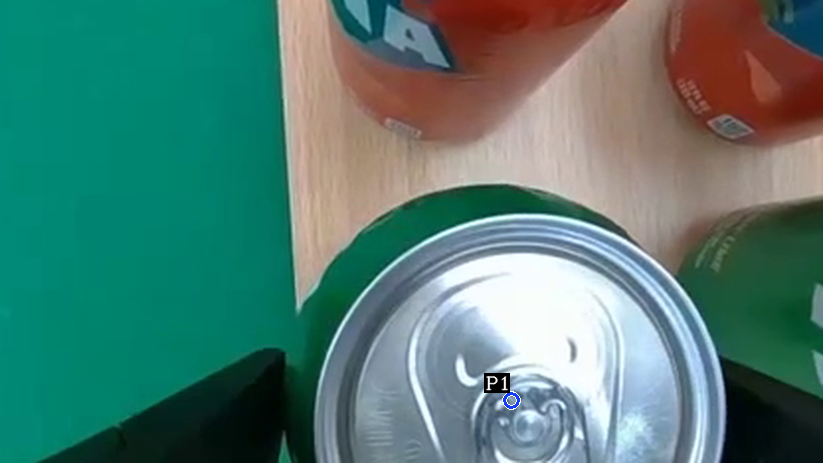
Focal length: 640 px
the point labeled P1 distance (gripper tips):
29 mm
